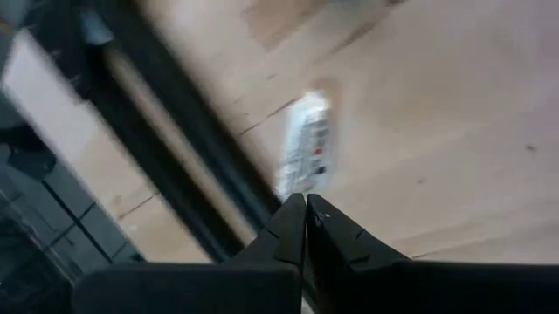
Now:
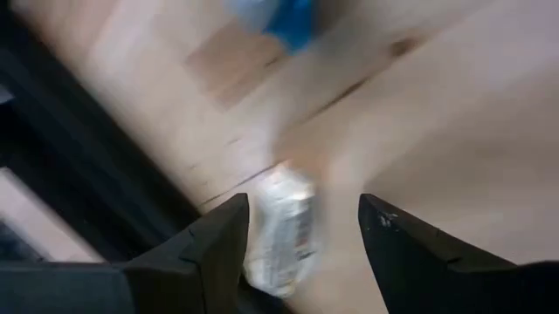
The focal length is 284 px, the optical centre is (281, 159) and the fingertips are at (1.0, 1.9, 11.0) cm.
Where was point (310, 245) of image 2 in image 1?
[324, 159]
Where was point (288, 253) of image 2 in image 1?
[307, 160]
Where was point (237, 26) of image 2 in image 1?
out of view
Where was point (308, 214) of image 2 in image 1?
[325, 125]
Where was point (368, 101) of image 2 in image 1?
[372, 43]
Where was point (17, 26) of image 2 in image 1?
out of view
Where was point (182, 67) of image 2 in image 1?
[237, 18]
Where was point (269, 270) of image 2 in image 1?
[290, 177]
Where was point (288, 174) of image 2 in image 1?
[312, 95]
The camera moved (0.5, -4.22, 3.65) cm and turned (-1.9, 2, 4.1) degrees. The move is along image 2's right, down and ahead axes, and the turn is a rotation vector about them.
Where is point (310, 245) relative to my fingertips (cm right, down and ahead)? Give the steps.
Same point in image 1: (324, 159)
Lens distortion: small
Corrected for the turn = (324, 159) rotated by (1.9, -2, -4.1) degrees = (313, 147)
Disparity in y = 147 - 245 = -98 px
Pixels from centre = 147 - 159 = -12 px
Depth = (focal length · move down - pixels from centre · move ahead) / disparity = (284 · (-4.22) - (-12) · 3.65) / (-98) = (-1198.48 - (-43.8)) / (-98) = -1154.68 / (-98) = 11.8 cm
Right of the camera = (x - centre x) · depth / focal length = (310 - 281) · 11.8 / 284 = 1.2 cm
Down from the camera = (y - centre y) · depth / focal length = (245 - 159) · 11.8 / 284 = 3.6 cm
Offset = (right, down, depth) - fingertips = (1.2, 3.6, 11.8) - (1.0, 1.9, 11.0) = (0.2, 1.7, 0.8) cm
Between the fingers? no
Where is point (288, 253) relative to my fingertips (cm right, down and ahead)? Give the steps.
Same point in image 1: (307, 160)
Lens distortion: small
Corrected for the turn = (307, 160) rotated by (1.9, -2, -4.1) degrees = (297, 149)
Disparity in y = 149 - 253 = -104 px
Pixels from centre = 149 - 159 = -10 px
Depth = (focal length · move down - pixels from centre · move ahead) / disparity = (284 · (-4.22) - (-10) · 3.65) / (-104) = (-1198.48 - (-36.5)) / (-104) = -1161.98 / (-104) = 11.2 cm
Right of the camera = (x - centre x) · depth / focal length = (288 - 281) · 11.2 / 284 = 0.3 cm
Down from the camera = (y - centre y) · depth / focal length = (253 - 159) · 11.2 / 284 = 3.7 cm
Offset = (right, down, depth) - fingertips = (0.3, 3.7, 11.2) - (1.0, 1.9, 11.0) = (-0.7, 1.8, 0.2) cm
Between the fingers? maybe
